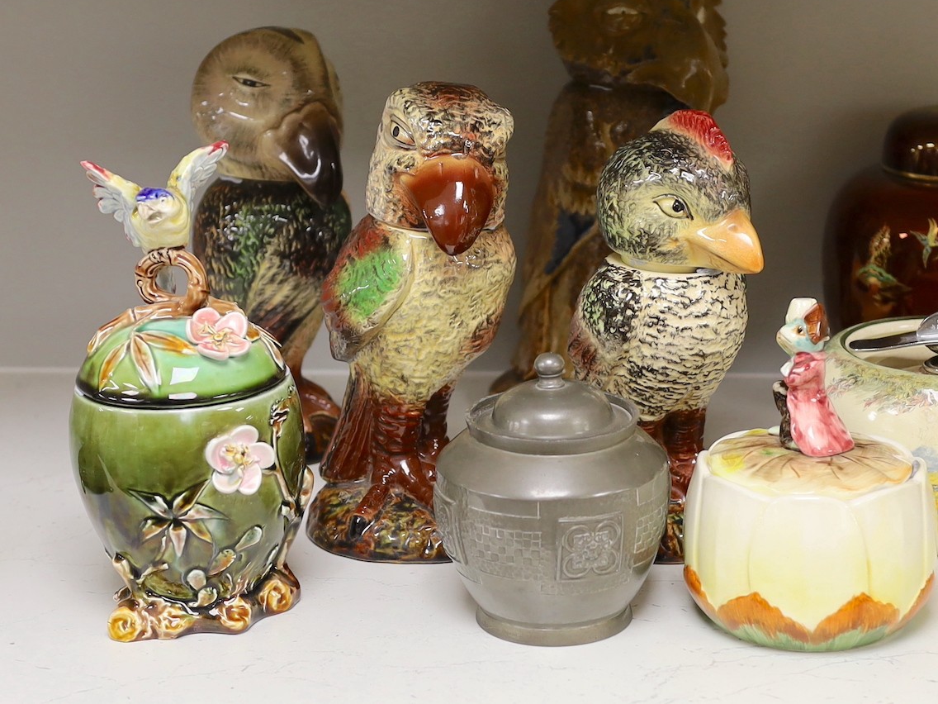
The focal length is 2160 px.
> At what distance from the camera does the pewter jar at x=552, y=508 appear, in inches? No need to be exact. Number only.
44
> How long is the ceramic bird jar at x=187, y=442, measured along its longest visible side, in inches? No need to be exact. Number only.
10
> Please check if the yellow lotus-shaped jar at x=807, y=540's width goes beyond 7 in. Reply YES or NO.
NO
